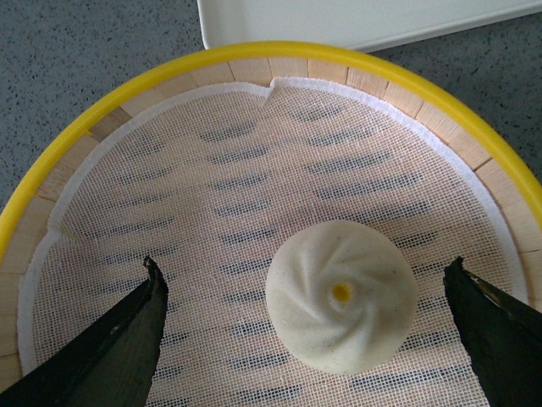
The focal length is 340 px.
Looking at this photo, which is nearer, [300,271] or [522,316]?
[522,316]

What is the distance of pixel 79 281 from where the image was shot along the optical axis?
157mm

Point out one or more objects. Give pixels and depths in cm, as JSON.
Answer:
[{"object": "bun", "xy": [342, 297], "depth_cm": 11.2}]

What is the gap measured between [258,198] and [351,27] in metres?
0.129

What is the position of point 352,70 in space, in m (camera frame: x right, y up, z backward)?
(0.034, 0.057, -0.138)

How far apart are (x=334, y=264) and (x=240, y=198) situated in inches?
2.49

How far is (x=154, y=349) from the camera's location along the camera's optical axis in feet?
0.292

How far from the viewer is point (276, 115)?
0.167 m

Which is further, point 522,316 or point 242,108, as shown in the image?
point 242,108

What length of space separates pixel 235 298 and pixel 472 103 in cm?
16.4

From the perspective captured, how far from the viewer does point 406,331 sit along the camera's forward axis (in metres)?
0.117

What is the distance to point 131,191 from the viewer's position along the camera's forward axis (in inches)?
6.53

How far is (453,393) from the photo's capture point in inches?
5.03

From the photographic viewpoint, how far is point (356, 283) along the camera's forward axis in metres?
0.113

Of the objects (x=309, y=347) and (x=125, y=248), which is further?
(x=125, y=248)

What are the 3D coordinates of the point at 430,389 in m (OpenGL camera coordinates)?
(0.063, -0.071, -0.131)

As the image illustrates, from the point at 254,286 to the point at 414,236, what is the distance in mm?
75

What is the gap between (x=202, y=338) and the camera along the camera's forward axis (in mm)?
148
